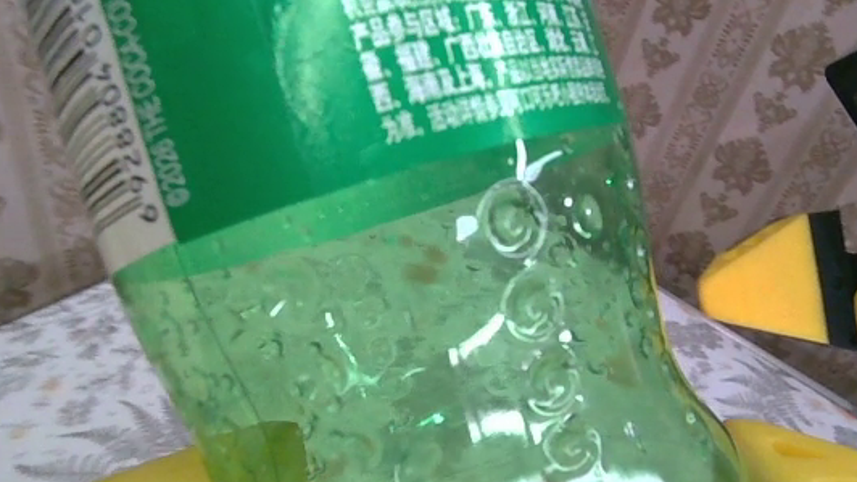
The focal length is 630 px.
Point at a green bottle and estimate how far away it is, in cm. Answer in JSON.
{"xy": [339, 112], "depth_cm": 5.8}
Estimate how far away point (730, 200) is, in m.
0.736
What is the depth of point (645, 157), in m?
0.777
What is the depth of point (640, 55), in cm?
72.9
